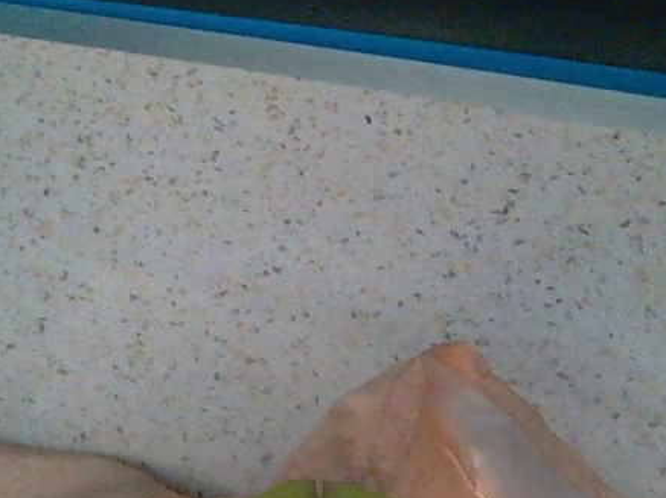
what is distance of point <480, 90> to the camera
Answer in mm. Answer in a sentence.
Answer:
Seen from the camera, point <480, 90> lies at a depth of 213 millimeters.
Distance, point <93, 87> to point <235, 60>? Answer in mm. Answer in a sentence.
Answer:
Point <235, 60> lies at a distance from point <93, 87> of about 58 millimeters.
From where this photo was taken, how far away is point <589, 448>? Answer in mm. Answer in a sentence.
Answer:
The distance between the camera and point <589, 448> comes out to 168 millimeters.
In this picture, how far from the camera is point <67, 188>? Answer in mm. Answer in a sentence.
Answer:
The z-distance from the camera to point <67, 188> is 225 millimeters.
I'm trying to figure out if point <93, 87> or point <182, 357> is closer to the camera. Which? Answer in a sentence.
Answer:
Depth-wise, of point <93, 87> and point <182, 357>, the nearer is point <182, 357>.
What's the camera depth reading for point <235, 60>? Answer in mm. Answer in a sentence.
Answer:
Point <235, 60> appears at a camera distance of 233 millimeters.
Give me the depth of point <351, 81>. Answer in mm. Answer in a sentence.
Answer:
Along the camera's viewing axis, point <351, 81> is 222 millimeters out.
